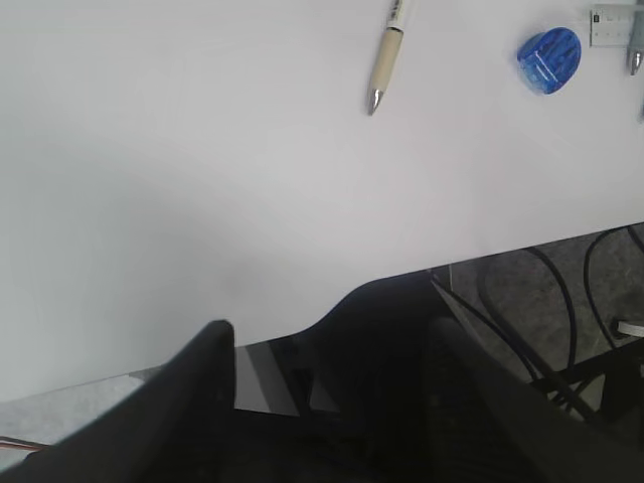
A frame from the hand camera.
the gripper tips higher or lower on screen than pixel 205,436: higher
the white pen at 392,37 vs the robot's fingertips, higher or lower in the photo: higher
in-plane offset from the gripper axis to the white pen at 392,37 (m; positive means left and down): (-0.04, -0.07)
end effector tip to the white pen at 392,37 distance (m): 0.25
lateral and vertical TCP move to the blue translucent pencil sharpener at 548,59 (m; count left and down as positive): (-0.15, -0.06)
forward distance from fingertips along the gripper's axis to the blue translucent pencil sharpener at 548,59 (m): 0.26
